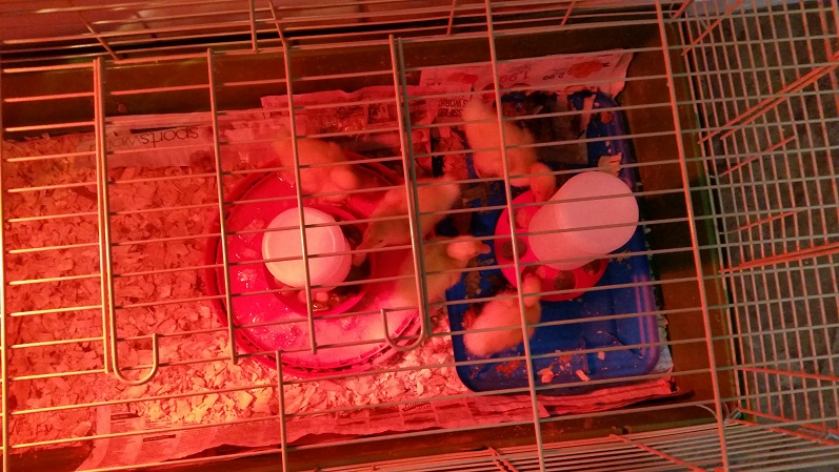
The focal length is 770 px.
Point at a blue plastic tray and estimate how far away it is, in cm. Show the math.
Location: (568, 309)
Endpoints: (550, 393), (604, 95)
Size in the image = sqrt((604 - 550)^2 + (393 - 95)^2) = 303 px
Actual size ≈ 35.1 cm
Depth = focal length * actual size / size in the image = 770 * 35.1 / 303 = 89.2 cm
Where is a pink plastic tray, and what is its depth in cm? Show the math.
Location: (287, 306)
Endpoints: (228, 195), (374, 361)
Size in the image = sqrt((374 - 228)^2 + (361 - 195)^2) = 221 px
Actual size ≈ 24.7 cm
Depth = focal length * actual size / size in the image = 770 * 24.7 / 221 = 86.1 cm
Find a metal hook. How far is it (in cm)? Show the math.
Location: (410, 189)
Endpoints: (400, 41), (416, 347)
Size in the image = sqrt((416 - 400)^2 + (347 - 41)^2) = 306 px
Actual size ≈ 25.9 cm
Depth = focal length * actual size / size in the image = 770 * 25.9 / 306 = 65.2 cm
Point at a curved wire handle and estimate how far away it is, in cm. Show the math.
Location: (106, 241)
Endpoints: (97, 58), (125, 383)
Size in the image = sqrt((125 - 97)^2 + (383 - 58)^2) = 326 px
Actual size ≈ 26.9 cm
Depth = focal length * actual size / size in the image = 770 * 26.9 / 326 = 63.5 cm
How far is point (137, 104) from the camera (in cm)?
85.9
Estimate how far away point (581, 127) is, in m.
0.915
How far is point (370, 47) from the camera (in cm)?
83.2
